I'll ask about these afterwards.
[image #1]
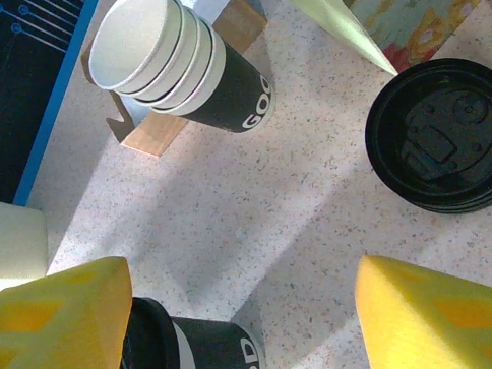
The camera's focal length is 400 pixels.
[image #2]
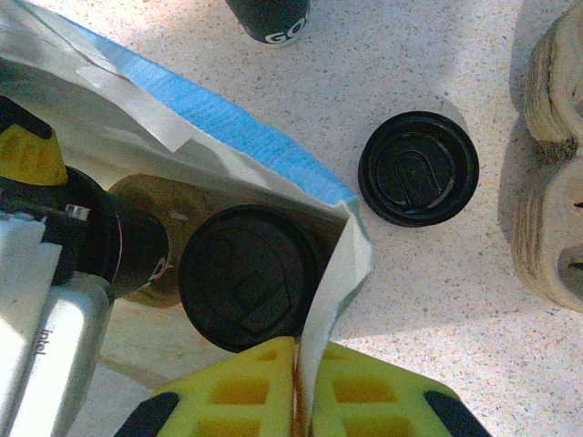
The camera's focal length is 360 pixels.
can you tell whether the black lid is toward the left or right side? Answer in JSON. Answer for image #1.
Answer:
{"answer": "right"}
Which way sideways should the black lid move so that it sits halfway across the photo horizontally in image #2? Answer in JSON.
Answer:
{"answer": "left"}
